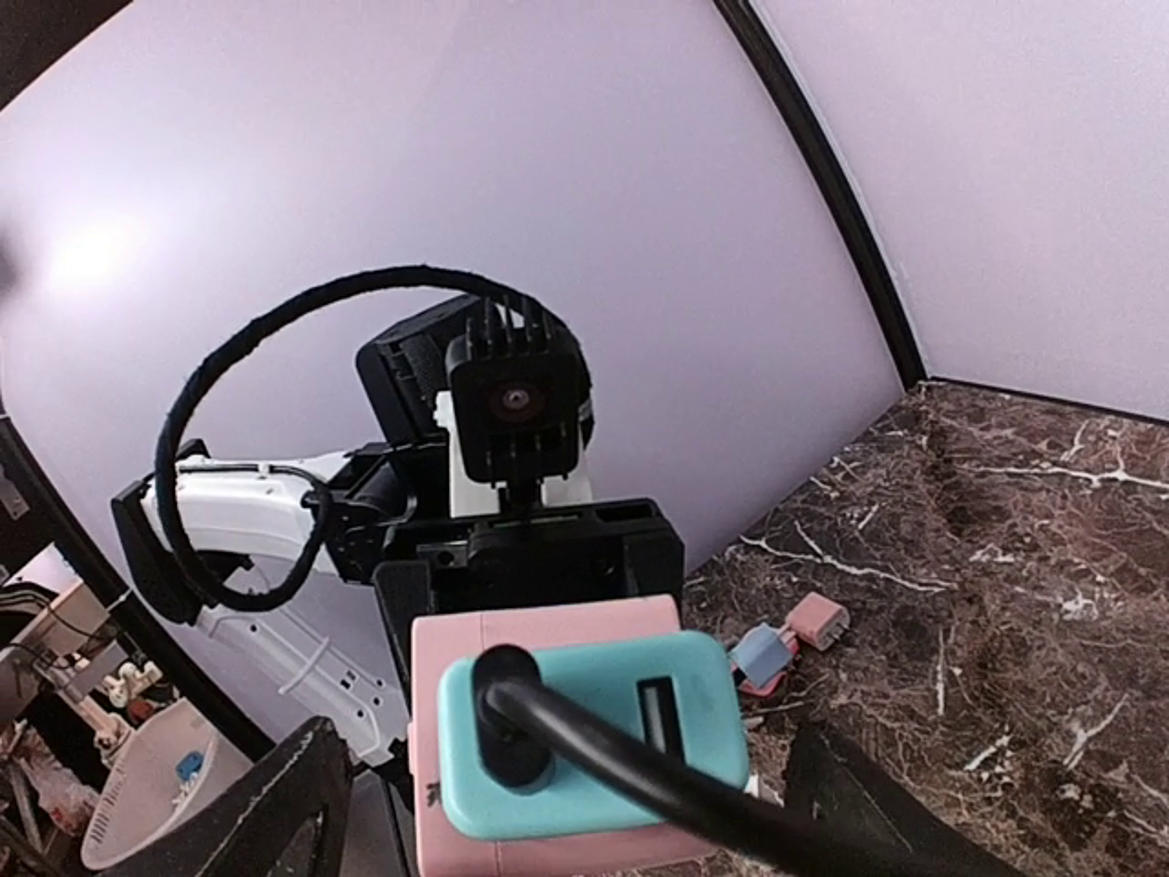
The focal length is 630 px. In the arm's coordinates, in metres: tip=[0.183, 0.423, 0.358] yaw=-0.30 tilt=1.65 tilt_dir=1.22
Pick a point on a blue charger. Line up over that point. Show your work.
Blue charger: pixel (663, 689)
Spot straight below the gripper: (644, 834)
Offset right in the picture ≈ 0.022 m
Offset up in the picture ≈ -0.007 m (as if seen from straight overhead; perspective puts the point's pixel above the landing spot)
Picture right, in the arm's axes = (cos(yaw), sin(yaw)) = (cos(-0.30), sin(-0.30)) = (0.955, -0.296)
Picture up, in the arm's axes = (-sin(yaw), cos(yaw)) = (0.296, 0.955)
Move = offset right × picture right + offset up × picture up = 0.022 × (0.955, -0.296) + (-0.007) × (0.296, 0.955) = (0.019, -0.013) m
New position = tip + move = (0.183, 0.423) + (0.019, -0.013) = (0.202, 0.410) m
Length of the move = √(0.019² + (-0.013)²) = 0.023 m
Lined up before the move (within 0.02 m)? 0.023 ≥ 0.02, so no
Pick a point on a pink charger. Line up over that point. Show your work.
Pink charger: pixel (444, 638)
Spot straight below the gripper: (644, 834)
Offset right in the picture ≈ -0.026 m
Offset up in the picture ≈ 0.037 m
Picture right, in the arm's axes = (cos(yaw), sin(yaw)) = (cos(-0.30), sin(-0.30)) = (0.955, -0.296)
Picture up, in the arm's axes = (-sin(yaw), cos(yaw)) = (0.296, 0.955)
Move = offset right × picture right + offset up × picture up = -0.026 × (0.955, -0.296) + 0.037 × (0.296, 0.955) = (-0.014, 0.043) m
New position = tip + move = (0.183, 0.423) + (-0.014, 0.043) = (0.169, 0.466) m
Length of the move = √((-0.014)² + 0.043²) = 0.045 m
Lined up before the move (within 0.02 m)? 0.045 ≥ 0.02, so no
